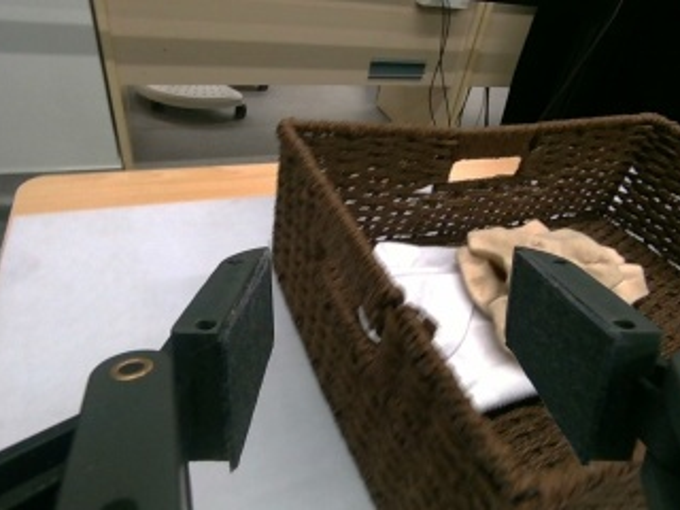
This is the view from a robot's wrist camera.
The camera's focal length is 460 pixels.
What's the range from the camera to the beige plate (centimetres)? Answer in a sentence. I can't answer that: there isn't a beige plate in the photo.
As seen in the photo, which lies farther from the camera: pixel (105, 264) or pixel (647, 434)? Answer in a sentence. That would be pixel (105, 264).
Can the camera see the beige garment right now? Yes.
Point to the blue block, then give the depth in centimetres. I can't find the blue block in this picture.
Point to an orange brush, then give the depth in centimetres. I can't find the orange brush in this picture.
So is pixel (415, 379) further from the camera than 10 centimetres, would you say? Yes.
